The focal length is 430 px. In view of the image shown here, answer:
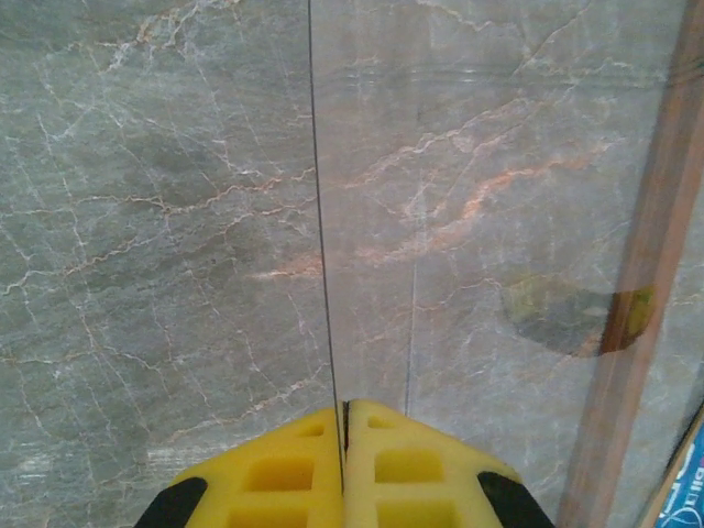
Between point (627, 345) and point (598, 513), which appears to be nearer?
point (627, 345)

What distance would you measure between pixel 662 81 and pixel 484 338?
0.513 ft

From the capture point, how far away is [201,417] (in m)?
0.165

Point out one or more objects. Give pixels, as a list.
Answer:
- clear pane (485, 220)

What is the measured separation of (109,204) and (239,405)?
8.8 cm

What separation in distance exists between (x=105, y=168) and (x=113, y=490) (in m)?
0.116

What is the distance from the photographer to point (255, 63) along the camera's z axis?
0.146 meters

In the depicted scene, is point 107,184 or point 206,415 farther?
point 206,415

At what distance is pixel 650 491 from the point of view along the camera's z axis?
285 millimetres

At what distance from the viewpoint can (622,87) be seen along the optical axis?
20.6 cm

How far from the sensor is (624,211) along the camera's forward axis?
0.732 feet

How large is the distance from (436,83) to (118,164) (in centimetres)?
12.0

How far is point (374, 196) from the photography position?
0.171 metres

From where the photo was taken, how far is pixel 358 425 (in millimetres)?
79

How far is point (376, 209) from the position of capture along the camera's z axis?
6.81 inches

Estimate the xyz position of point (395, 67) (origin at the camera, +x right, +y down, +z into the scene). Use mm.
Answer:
(19, -75, 164)

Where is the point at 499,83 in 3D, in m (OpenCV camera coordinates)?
(0.065, -0.077, 0.181)

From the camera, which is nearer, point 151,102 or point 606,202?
point 151,102
